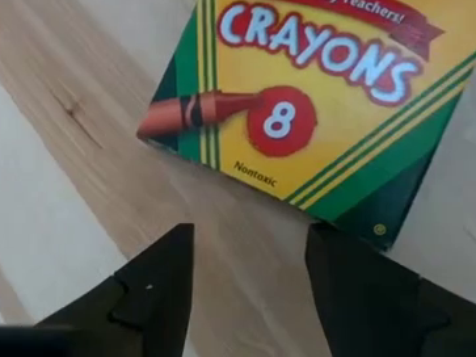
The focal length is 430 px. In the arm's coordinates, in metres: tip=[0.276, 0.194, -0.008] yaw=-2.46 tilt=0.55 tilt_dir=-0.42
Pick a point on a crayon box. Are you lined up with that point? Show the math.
Crayon box: at (325, 58)
Where the gripper would land: (257, 237)
Gap right in the image ≈ 0.020 m
Gap up in the image ≈ 0.045 m
Image right, in the arm's axes = (cos(yaw), sin(yaw)) = (cos(-2.46), sin(-2.46)) = (-0.777, -0.630)
Image up, in the arm's axes = (-sin(yaw), cos(yaw)) = (0.630, -0.777)
Move = gap right × image right + gap up × image up = 0.020 × (-0.777, -0.630) + 0.045 × (0.630, -0.777) = (0.013, -0.048) m
Target = tip + move = (0.276, 0.194) + (0.013, -0.048) = (0.289, 0.146) m
Distance to move = √(0.013² + (-0.048)²) = 0.050 m
Lined up (within 0.02 m)? 0.050 ≥ 0.02, so no
